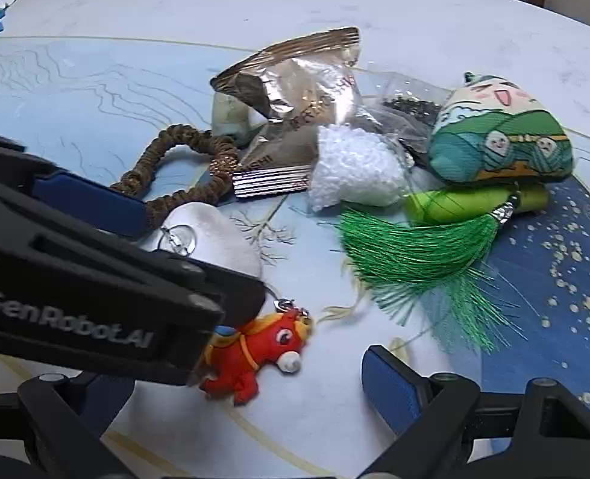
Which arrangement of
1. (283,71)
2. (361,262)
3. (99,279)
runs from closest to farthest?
(99,279) → (361,262) → (283,71)

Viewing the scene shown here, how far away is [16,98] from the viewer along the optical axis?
0.321m

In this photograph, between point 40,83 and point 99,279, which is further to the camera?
point 40,83

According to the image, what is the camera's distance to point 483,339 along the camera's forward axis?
0.174 metres

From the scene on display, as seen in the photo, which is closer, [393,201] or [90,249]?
[90,249]

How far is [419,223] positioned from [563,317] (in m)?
0.083

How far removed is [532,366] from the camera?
0.164 meters

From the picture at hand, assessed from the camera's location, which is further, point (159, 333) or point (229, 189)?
point (229, 189)

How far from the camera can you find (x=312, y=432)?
151mm

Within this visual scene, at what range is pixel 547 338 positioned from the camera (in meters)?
0.172

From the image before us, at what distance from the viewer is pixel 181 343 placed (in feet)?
0.323

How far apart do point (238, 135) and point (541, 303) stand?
181mm

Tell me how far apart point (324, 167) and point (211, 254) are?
0.070 metres

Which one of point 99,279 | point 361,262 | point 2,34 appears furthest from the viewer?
point 2,34

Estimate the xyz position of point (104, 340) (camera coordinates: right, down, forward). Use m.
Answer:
(-0.038, 0.020, 0.084)

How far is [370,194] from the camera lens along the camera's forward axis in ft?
0.682

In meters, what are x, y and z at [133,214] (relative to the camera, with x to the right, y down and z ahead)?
(-0.073, -0.011, 0.195)

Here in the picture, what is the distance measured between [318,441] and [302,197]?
122 mm

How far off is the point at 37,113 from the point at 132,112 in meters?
0.087

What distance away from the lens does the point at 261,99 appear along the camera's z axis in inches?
8.79

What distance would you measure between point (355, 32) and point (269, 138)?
95 millimetres

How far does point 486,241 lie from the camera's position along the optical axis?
196 millimetres

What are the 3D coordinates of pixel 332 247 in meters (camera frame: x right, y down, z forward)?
(0.017, 0.004, 0.207)
